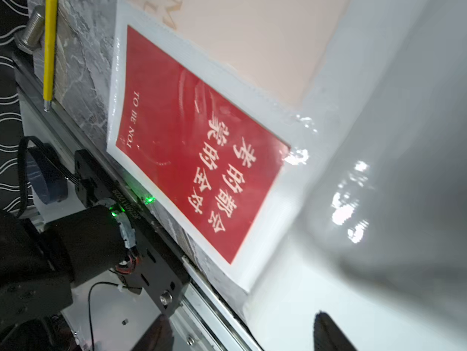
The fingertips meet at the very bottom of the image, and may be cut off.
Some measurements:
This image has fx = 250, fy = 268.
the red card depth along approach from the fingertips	0.08m
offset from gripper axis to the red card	left 0.02m, then up 0.03m
